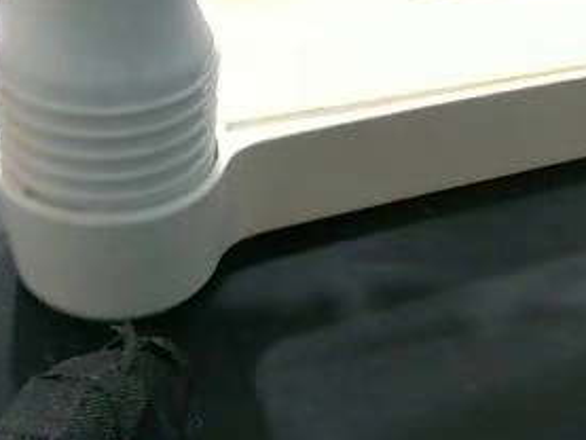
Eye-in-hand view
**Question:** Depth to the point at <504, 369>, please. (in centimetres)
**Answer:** about 21.0cm

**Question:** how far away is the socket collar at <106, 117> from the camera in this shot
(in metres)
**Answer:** about 0.174m

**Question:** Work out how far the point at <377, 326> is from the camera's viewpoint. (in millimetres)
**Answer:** about 217mm

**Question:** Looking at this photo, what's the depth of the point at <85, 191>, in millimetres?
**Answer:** about 186mm

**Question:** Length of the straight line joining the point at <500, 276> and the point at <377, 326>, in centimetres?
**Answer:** about 4.1cm

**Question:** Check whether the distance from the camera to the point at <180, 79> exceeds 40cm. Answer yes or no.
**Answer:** no

